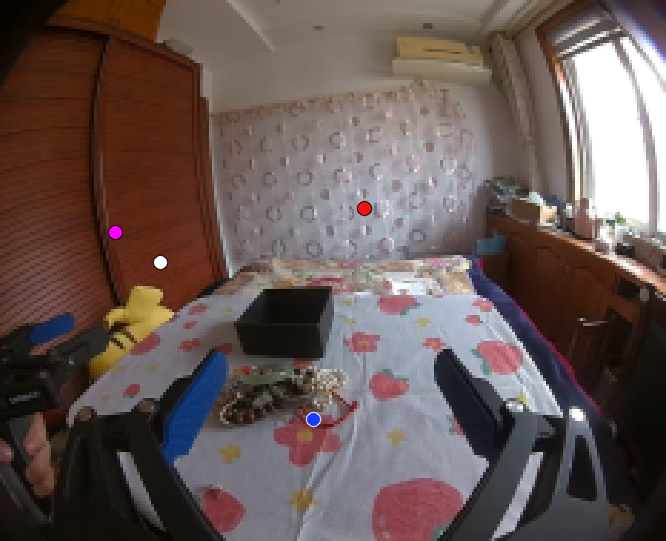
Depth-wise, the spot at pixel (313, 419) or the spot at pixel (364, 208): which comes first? The spot at pixel (313, 419) is closer to the camera.
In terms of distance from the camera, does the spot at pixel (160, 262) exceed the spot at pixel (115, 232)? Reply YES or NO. YES
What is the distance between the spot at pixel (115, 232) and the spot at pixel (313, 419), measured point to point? It comes to 98.3 cm.
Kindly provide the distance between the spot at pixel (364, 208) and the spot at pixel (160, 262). My estimate is 165.4 cm.
